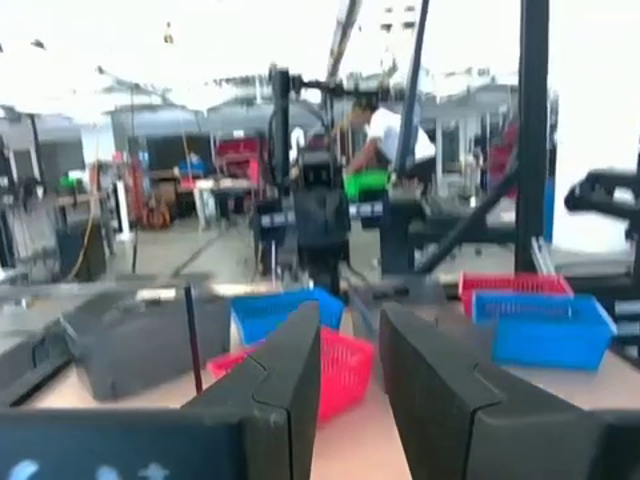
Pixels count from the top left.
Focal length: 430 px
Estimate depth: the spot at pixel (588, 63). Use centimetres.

261.7 cm

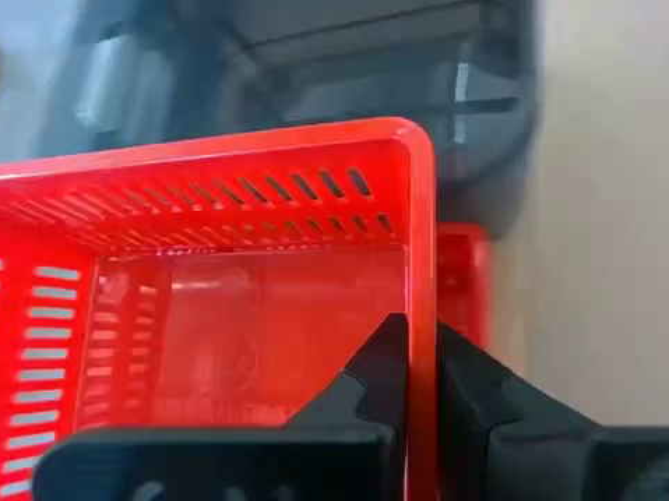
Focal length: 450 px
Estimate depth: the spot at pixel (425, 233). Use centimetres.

8.3 cm

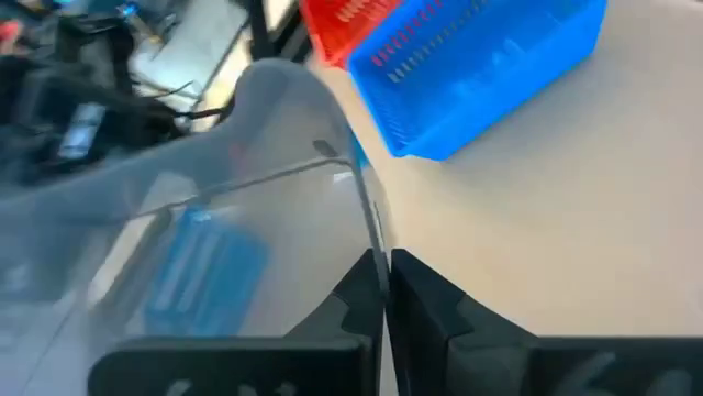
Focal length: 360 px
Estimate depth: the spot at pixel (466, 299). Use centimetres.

7.2 cm

